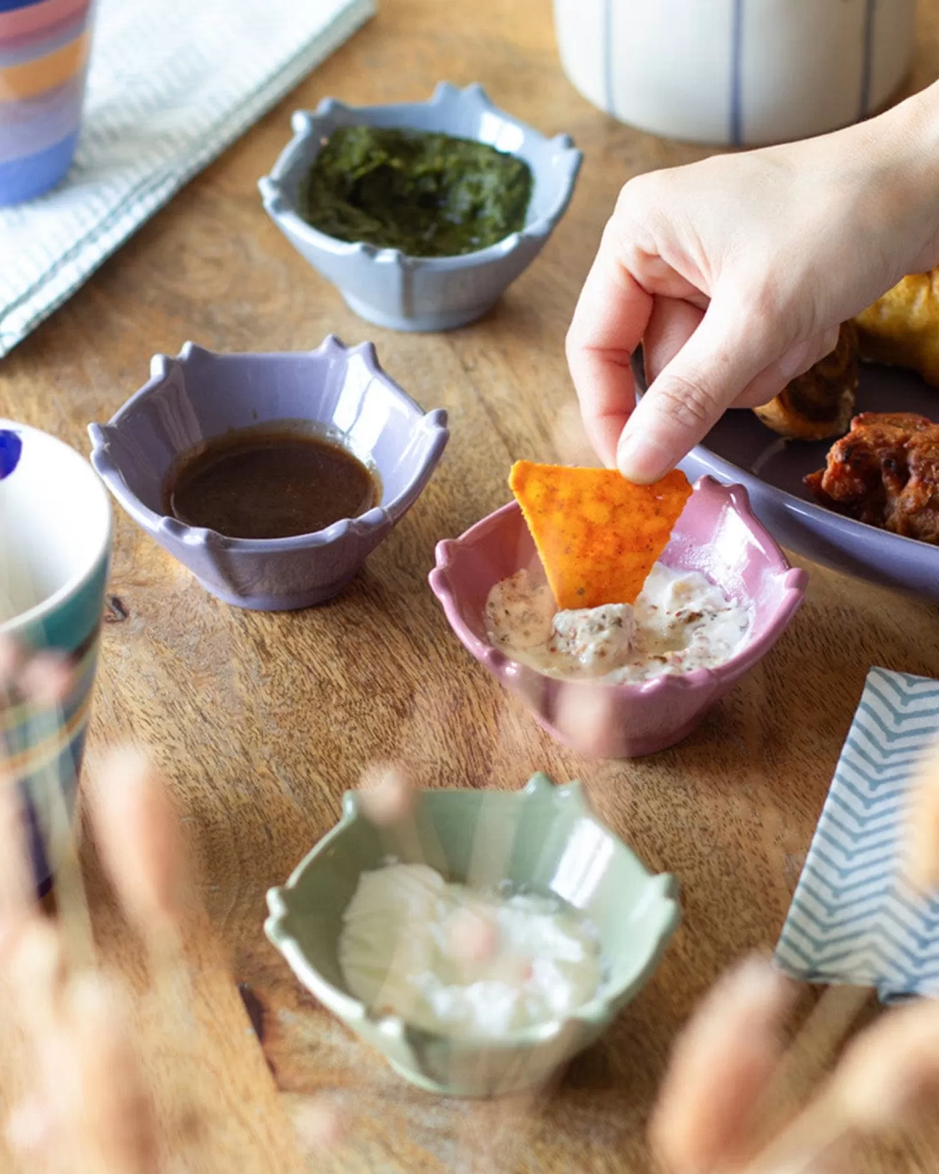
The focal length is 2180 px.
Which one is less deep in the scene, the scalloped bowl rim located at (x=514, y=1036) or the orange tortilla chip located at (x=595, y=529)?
the scalloped bowl rim
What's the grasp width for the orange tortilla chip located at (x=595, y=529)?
1.6 in
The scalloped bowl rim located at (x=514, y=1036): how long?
3.7 in
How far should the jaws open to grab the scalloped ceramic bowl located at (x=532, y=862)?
3.8 in
